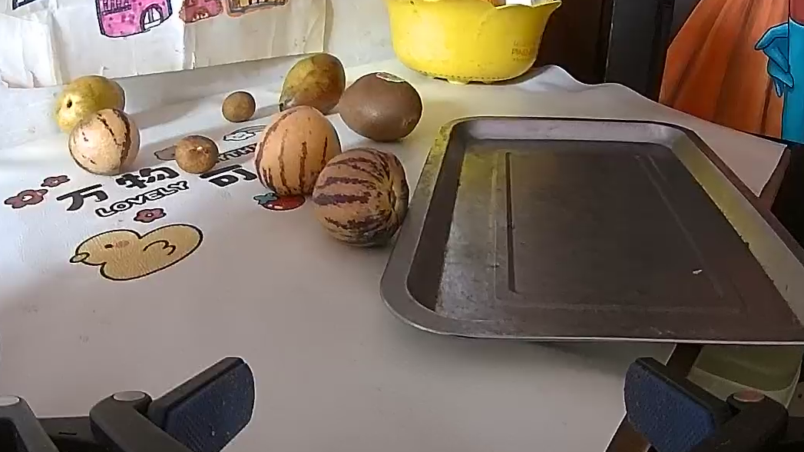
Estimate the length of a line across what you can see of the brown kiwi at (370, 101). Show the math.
Real span ≈ 6.2 cm
Edge pixels: (346, 89), (417, 125)
Apparent span = √((417 - 346)² + (125 - 89)²) = 80 px
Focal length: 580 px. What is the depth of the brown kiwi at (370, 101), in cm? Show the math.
Distance from the camera = focal length · real span / apparent span = 580 · 6.2 / 80 = 45.0 cm
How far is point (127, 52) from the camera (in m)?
0.45
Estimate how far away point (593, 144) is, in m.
0.44
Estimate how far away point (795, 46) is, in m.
0.81
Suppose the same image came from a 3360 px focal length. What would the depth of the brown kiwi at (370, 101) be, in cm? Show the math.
Distance from the camera = focal length · real span / apparent span = 3360 · 6.2 / 80 = 260.4 cm
